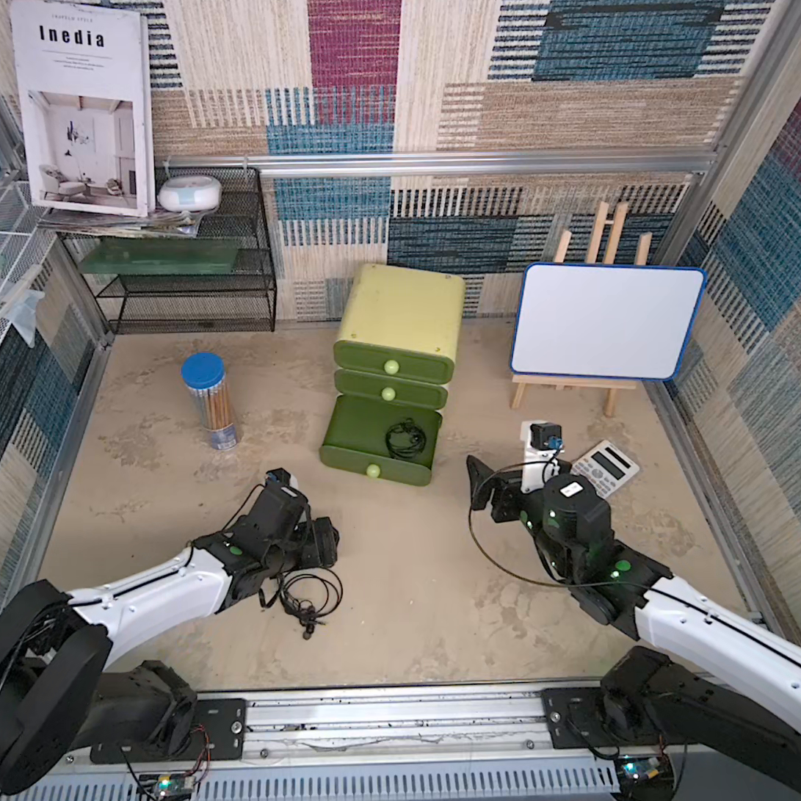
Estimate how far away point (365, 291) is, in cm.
97.3
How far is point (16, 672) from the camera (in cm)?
45.3
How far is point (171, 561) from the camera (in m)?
0.59
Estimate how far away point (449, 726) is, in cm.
76.4
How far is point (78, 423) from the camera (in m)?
1.13
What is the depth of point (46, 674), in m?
0.42
